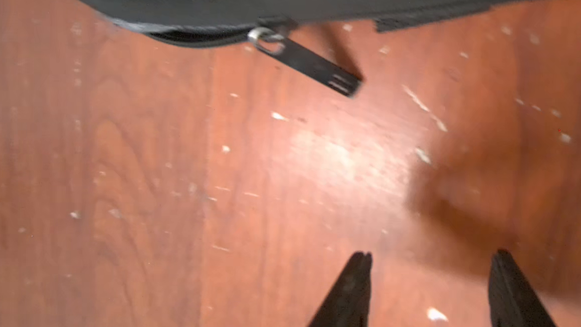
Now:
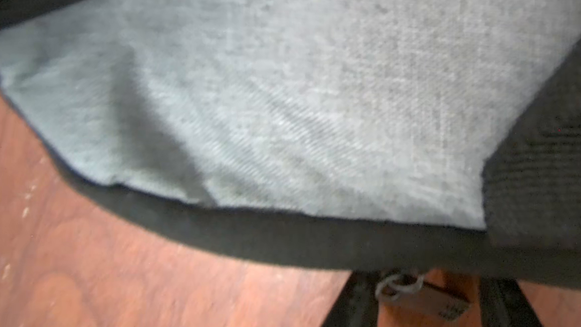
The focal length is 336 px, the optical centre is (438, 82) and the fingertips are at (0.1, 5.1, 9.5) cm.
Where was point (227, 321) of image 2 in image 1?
[208, 136]
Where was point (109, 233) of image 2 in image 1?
[125, 86]
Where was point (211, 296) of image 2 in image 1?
[194, 119]
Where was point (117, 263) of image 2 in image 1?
[135, 107]
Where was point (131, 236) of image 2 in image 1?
[137, 85]
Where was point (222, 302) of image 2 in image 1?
[202, 121]
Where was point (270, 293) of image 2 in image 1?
[230, 109]
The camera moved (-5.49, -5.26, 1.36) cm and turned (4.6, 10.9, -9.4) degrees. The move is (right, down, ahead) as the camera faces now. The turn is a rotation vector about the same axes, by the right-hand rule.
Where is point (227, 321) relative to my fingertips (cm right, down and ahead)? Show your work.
Same point in image 1: (208, 136)
Lens distortion: small
Corrected for the turn = (208, 136) rotated by (-4.6, -10.9, 9.4) degrees = (85, 124)
Disparity in y = 124 - 321 = -197 px
Pixels from centre = 124 - 82 = 42 px
Depth = (focal length × move down - pixels from centre × move ahead) / disparity = (336 × (-5.26) - 42 × 1.36) / (-197) = (-1767.36 - 57.12) / (-197) = -1824.48 / (-197) = 9.3 cm
Right of the camera ≈ -5.8 cm
Down from the camera ≈ 6.2 cm
From the fingertips = (right, down, depth) - fingertips = (-5.8, 6.2, 9.3) - (0.1, 5.1, 9.5) = (-5.9, 1.1, -0.2) cm
Would closing now pinch that exact spot? no
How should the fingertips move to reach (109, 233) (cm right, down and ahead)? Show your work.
Same point in image 1: (125, 86)
Lens distortion: small
Corrected for the turn = (125, 86) rotated by (-4.6, -10.9, 9.4) degrees = (-19, 48)
Disparity in y = 48 - 233 = -185 px
Pixels from centre = 48 - 82 = -34 px
Depth = (focal length × move down - pixels from centre × move ahead) / disparity = (336 × (-5.26) - (-34) × 1.36) / (-185) = (-1767.36 - (-46.24)) / (-185) = -1721.12 / (-185) = 9.3 cm
Right of the camera ≈ -9.1 cm
Down from the camera ≈ 3.9 cm
From the fingertips = (right, down, depth) - fingertips = (-9.1, 3.9, 9.3) - (0.1, 5.1, 9.5) = (-9.2, -1.2, -0.2) cm
Would closing now pinch that exact spot? no
